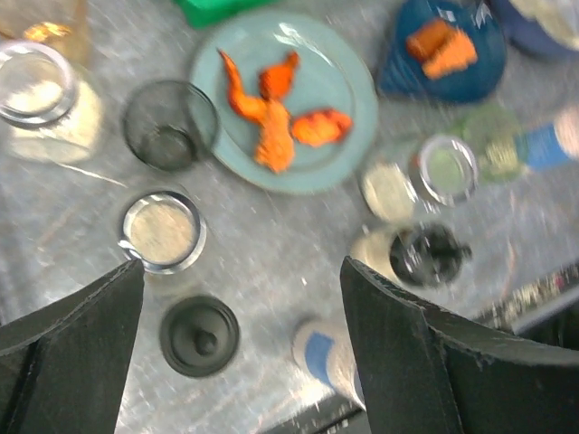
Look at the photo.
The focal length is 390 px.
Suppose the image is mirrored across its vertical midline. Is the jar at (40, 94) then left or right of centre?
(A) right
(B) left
(A)
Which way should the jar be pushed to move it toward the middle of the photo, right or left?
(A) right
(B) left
(A)
